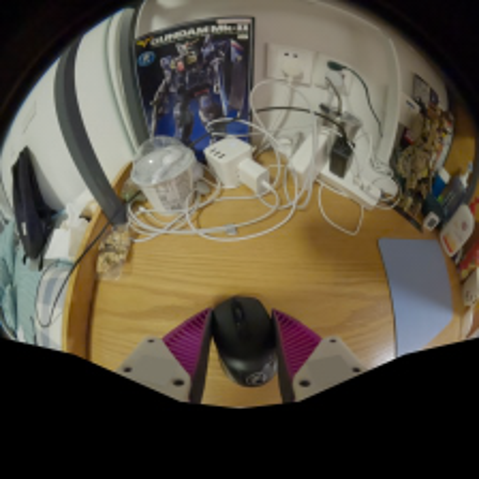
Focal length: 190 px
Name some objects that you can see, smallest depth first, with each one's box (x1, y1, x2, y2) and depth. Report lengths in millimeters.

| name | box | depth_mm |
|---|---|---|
| clear plastic container | [130, 137, 197, 214] | 216 |
| small clear plastic bag | [96, 225, 133, 280] | 227 |
| black power adapter | [329, 137, 353, 177] | 229 |
| white charging cable | [128, 169, 280, 242] | 264 |
| white power adapter | [203, 137, 269, 195] | 265 |
| white power cube | [203, 137, 252, 188] | 266 |
| white power strip | [289, 135, 381, 210] | 271 |

